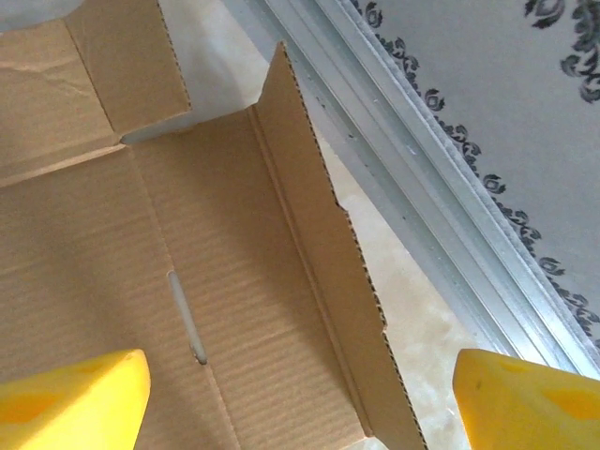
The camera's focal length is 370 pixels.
the spot at pixel x=361, y=203 z-depth (cm): 16.6
the spot at pixel x=434, y=37 z-depth (cm): 17.9
the spot at pixel x=296, y=136 z-depth (cm): 13.1
the spot at pixel x=117, y=346 z-depth (cm): 14.6
the spot at pixel x=345, y=191 z-depth (cm): 16.6
the spot at pixel x=592, y=290 z-depth (cm): 19.3
camera range to the spot at pixel x=78, y=393 (cm): 6.8
